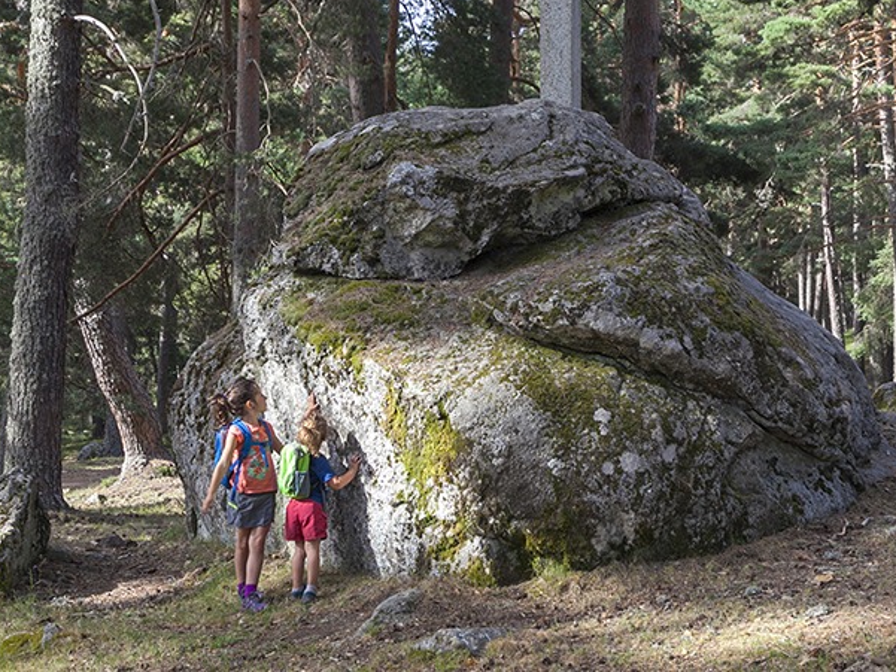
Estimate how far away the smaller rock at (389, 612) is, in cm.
554.7
